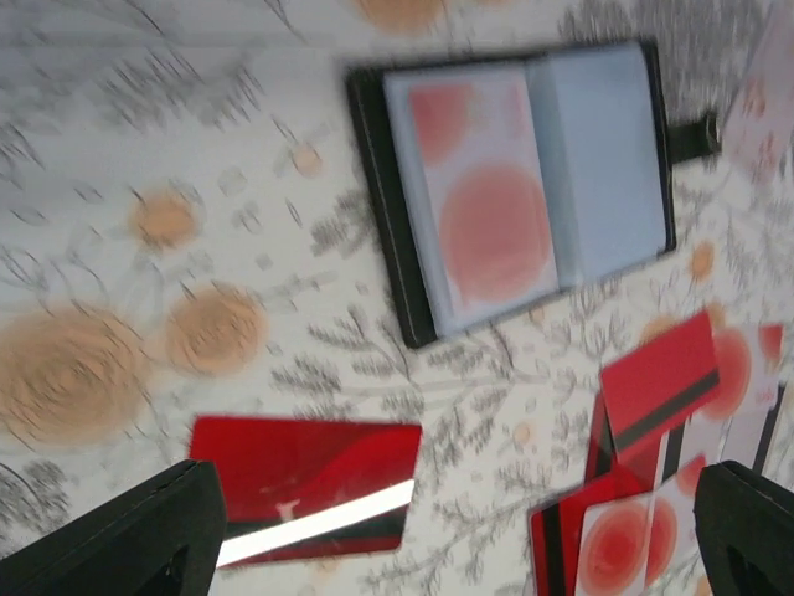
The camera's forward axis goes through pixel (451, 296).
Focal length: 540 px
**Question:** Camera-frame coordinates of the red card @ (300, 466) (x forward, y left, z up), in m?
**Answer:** [0.194, 0.054, -0.061]

